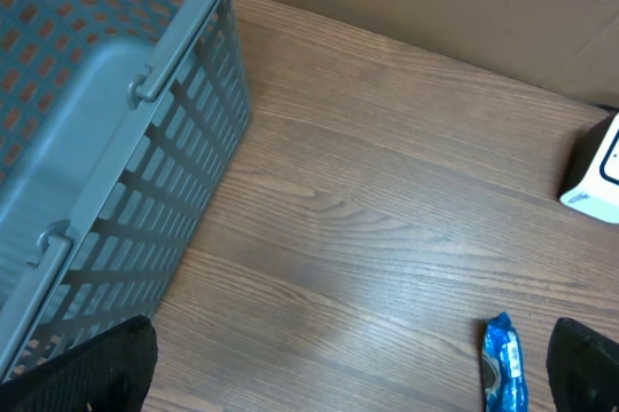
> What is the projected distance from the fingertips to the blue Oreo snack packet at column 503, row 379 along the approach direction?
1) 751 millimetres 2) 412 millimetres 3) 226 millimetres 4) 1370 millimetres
3) 226 millimetres
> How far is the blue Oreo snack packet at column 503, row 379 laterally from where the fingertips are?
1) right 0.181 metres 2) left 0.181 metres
1) right 0.181 metres
